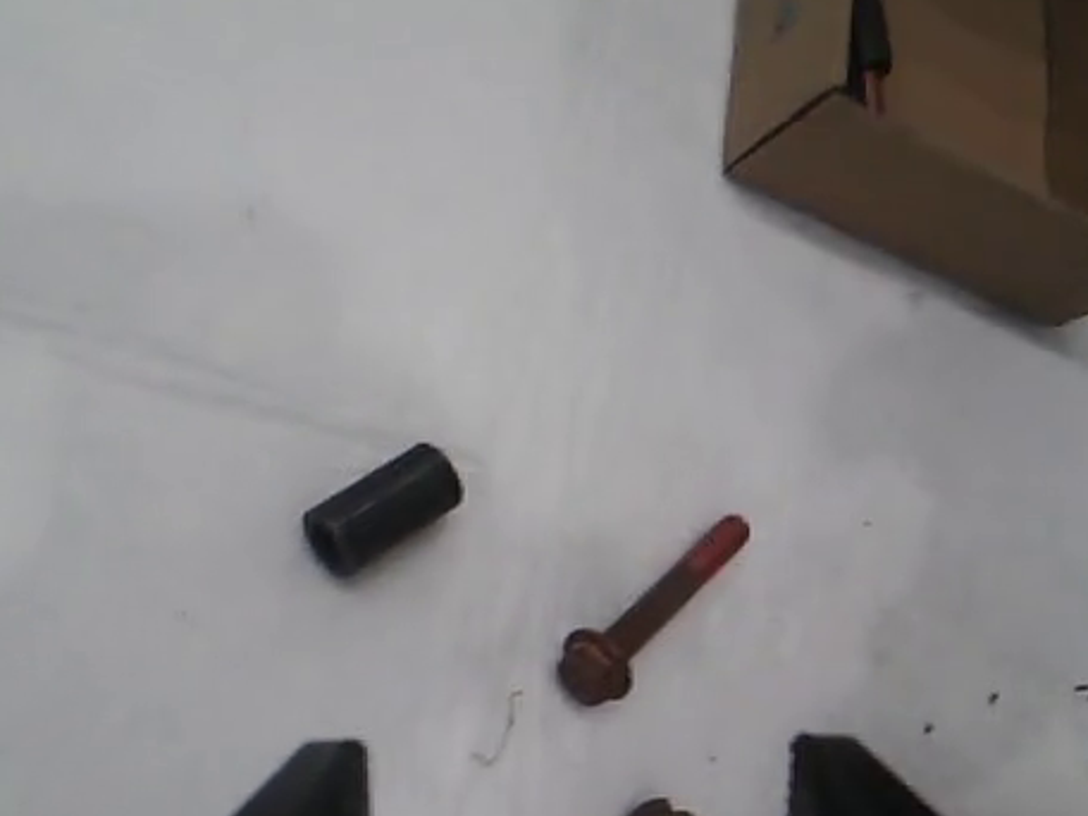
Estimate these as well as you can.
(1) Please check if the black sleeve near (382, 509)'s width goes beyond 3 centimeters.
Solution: No.
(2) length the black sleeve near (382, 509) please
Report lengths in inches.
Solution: About 1.5 inches.
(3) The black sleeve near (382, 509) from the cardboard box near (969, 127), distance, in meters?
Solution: About 0.279 meters.
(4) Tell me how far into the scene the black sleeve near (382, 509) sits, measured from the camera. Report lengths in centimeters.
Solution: About 26.6 centimeters.
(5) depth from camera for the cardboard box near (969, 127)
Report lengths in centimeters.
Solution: About 42.4 centimeters.
